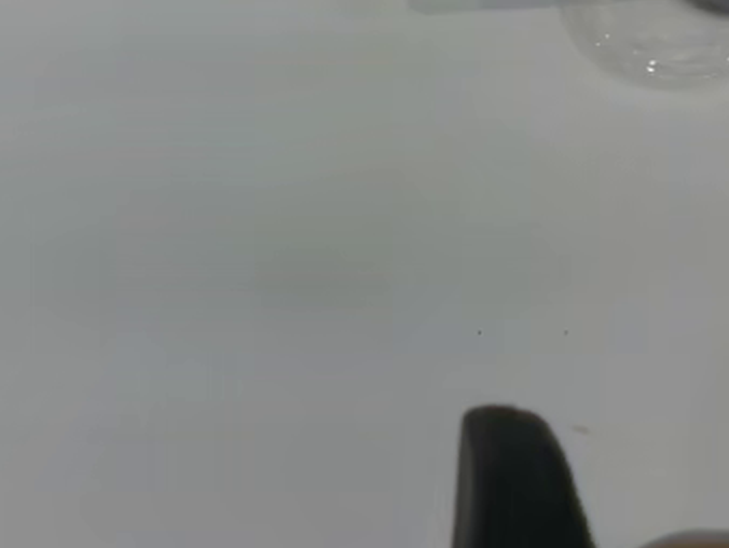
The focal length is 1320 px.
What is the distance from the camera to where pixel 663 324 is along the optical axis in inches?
19.71

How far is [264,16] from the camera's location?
543 mm

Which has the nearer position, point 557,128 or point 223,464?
point 223,464

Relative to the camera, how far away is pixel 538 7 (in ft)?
1.809

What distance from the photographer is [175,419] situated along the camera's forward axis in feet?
1.562

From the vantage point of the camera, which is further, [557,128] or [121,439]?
[557,128]

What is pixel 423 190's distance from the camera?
0.516m

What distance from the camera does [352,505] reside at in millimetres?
468

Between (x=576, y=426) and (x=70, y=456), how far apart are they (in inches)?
7.13

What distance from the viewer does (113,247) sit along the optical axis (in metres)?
0.500

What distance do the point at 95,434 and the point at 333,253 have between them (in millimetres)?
111

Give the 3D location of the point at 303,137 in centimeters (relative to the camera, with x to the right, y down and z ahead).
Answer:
(-2.4, -5.5, 52.3)

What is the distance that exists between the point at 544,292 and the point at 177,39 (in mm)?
180

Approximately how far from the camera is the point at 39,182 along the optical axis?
1.668 feet

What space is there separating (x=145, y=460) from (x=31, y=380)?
0.052 meters

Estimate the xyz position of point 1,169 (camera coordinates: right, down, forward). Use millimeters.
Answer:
(-143, -41, 510)

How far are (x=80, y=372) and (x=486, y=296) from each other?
15.3 cm

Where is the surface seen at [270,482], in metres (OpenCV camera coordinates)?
(-0.033, 0.073, 0.470)

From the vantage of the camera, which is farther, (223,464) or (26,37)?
(26,37)

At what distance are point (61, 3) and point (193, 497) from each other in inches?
8.49

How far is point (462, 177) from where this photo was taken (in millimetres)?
519
